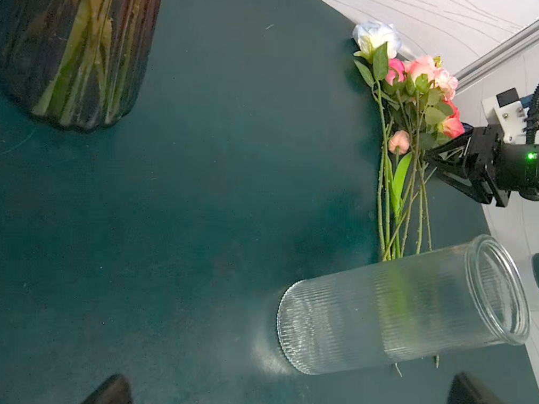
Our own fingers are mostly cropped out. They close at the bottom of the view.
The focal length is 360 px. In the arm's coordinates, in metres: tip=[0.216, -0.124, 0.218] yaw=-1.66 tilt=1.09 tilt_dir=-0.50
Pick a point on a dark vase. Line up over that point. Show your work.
Dark vase: pixel (80, 0)
Spot straight below the gripper: (101, 396)
Error right in the image ≈ -0.080 m
Error up in the image ≈ 0.196 m
Image right, in the arm's axes = (cos(yaw), sin(yaw)) = (cos(-1.66), sin(-1.66)) = (-0.089, -0.996)
Image up, in the arm's axes = (-sin(yaw), cos(yaw)) = (0.996, -0.089)
Move = error right · image right + error up · image up = -0.080 · (-0.089, -0.996) + 0.196 · (0.996, -0.089) = (0.202, 0.062) m
New position = tip + move = (0.216, -0.124) + (0.202, 0.062) = (0.418, -0.062) m
Distance to move = √(0.202² + 0.062²) = 0.211 m
Lined up to begin with (within 0.02 m)? 0.211 ≥ 0.02, so no
